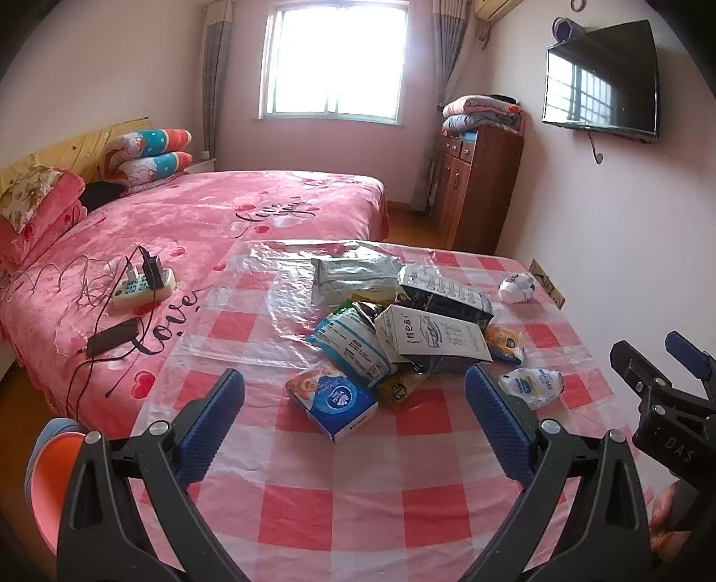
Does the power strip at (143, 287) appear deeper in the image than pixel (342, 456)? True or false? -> True
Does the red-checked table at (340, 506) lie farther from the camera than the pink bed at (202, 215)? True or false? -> False
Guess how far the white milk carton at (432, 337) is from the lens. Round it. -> 25 centimetres
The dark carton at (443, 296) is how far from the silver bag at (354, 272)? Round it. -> 13 centimetres
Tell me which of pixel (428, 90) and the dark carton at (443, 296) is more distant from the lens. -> Pixel (428, 90)
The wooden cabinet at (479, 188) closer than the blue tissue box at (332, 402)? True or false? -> False
